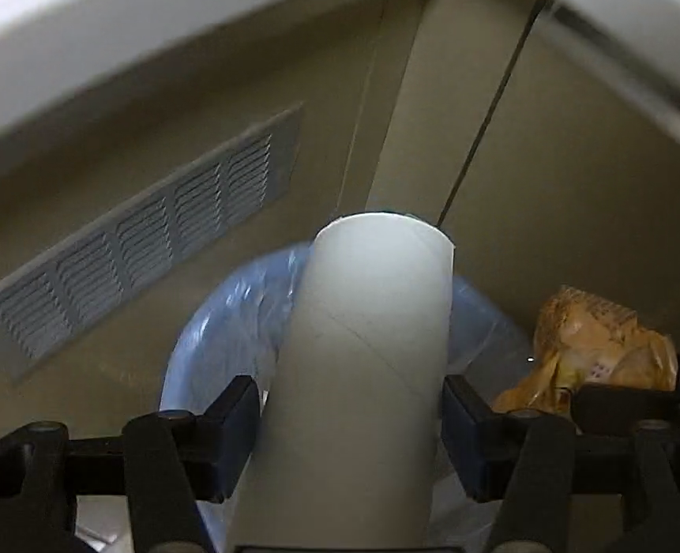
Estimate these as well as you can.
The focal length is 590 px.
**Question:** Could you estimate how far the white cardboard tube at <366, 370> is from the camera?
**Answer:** The white cardboard tube at <366, 370> is at a depth of 13.9 centimetres.

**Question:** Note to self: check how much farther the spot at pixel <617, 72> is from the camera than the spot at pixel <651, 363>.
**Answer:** Subtracting the depth of the spot at pixel <651, 363> from that of the spot at pixel <617, 72> gives 9.3 centimetres.

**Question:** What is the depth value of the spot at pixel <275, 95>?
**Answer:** In this image, the depth of the spot at pixel <275, 95> is roughly 30.8 centimetres.

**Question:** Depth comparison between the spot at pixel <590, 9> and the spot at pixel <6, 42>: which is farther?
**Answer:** Comparing how far the spot at pixel <590, 9> and the spot at pixel <6, 42> are from the camera, the farther is the spot at pixel <590, 9>.

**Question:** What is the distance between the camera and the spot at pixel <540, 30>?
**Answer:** The spot at pixel <540, 30> is at a depth of 30.1 centimetres.

